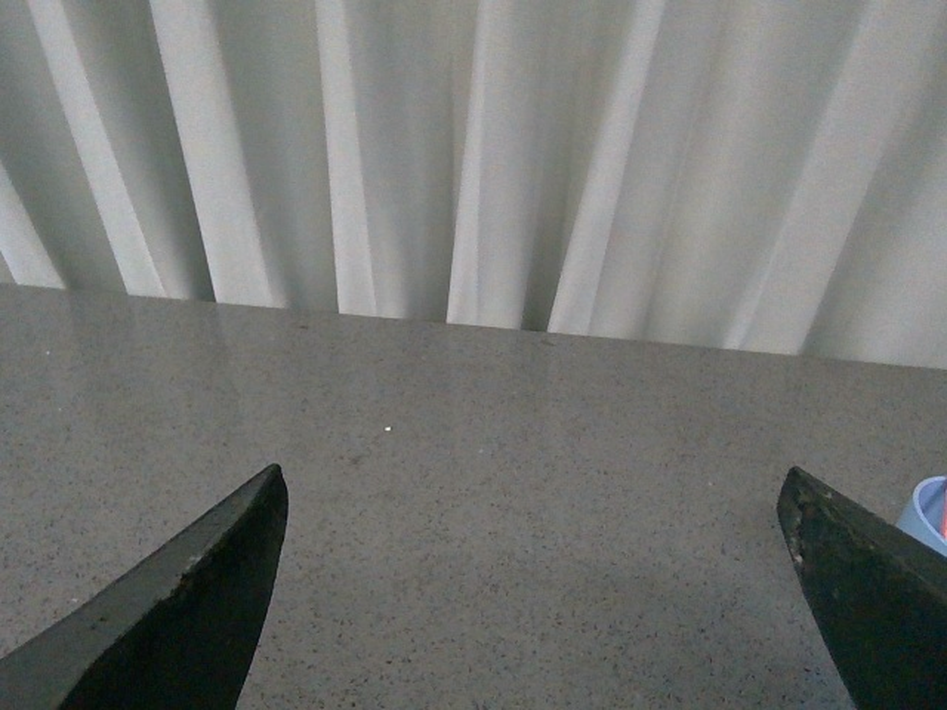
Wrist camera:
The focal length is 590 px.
[request] sideways offset the blue cup vs gripper
[reply] Right by 242mm
[request] In the image, to point at the blue cup, up or down for the end effector?
[reply] Down
[request] How far in front of the tool tip does the blue cup sit along the gripper's pointing direction, ignoring sideways offset?
[reply] Around 162mm
